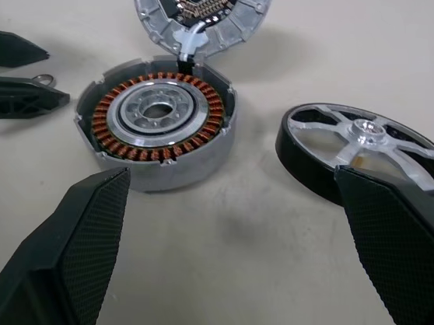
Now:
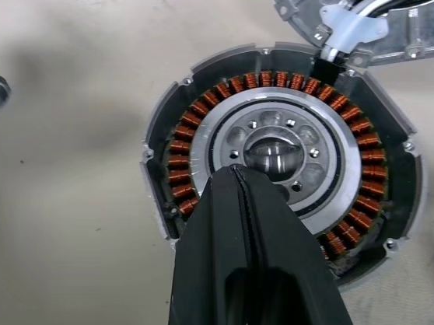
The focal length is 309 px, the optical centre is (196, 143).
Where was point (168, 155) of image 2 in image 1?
[92, 120]
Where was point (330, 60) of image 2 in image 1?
[185, 60]
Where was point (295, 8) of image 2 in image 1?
[160, 36]
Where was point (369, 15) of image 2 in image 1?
[197, 33]
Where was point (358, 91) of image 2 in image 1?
[205, 74]
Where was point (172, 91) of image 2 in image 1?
[91, 86]
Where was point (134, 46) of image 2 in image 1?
[66, 83]
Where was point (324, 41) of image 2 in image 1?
[179, 50]
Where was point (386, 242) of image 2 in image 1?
[222, 130]
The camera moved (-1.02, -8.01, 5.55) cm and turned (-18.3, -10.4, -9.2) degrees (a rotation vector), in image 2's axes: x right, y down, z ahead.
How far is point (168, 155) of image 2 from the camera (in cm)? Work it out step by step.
In image 1: (92, 120)
Lens distortion: small
With the camera's turn undone = (92, 120) rotated by (18.3, 10.4, 9.2) degrees = (159, 5)
Parallax in y = 5 - 155 = -150 px
Pixels from centre = 5 - 143 = -138 px
Depth = (focal length * move down - pixels from centre * move ahead) / parallax = (309 * (-8.01) - (-138) * 5.55) / (-150) = (-2475.09 - (-765.9)) / (-150) = -1709.19 / (-150) = 11.4 cm
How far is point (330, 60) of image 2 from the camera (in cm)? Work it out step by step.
In image 1: (185, 60)
Lens distortion: small
With the camera's turn undone = (185, 60) rotated by (18.3, 10.4, 9.2) degrees = (269, -58)
Parallax in y = -58 - 60 = -118 px
Pixels from centre = -58 - 143 = -201 px
Depth = (focal length * move down - pixels from centre * move ahead) / parallax = (309 * (-8.01) - (-201) * 5.55) / (-118) = (-2475.09 - (-1115.55)) / (-118) = -1359.54 / (-118) = 11.5 cm
